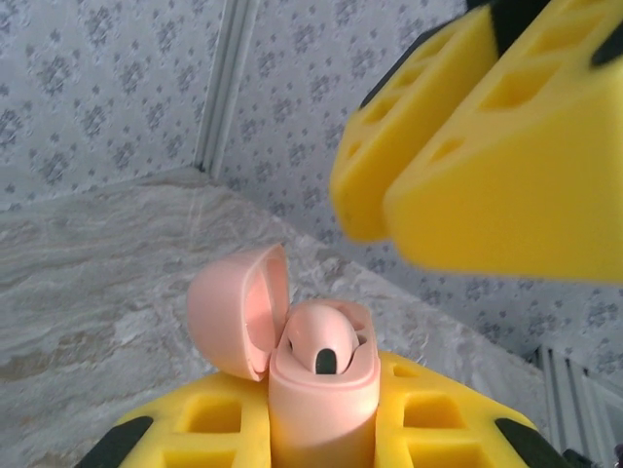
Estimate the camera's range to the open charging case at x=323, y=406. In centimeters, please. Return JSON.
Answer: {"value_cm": 5.4}
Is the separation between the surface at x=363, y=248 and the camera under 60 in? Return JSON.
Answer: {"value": true}
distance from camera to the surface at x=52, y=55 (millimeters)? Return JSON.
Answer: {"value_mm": 450}
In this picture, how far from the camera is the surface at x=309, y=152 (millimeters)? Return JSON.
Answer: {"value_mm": 712}
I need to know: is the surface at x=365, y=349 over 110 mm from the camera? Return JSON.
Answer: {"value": false}
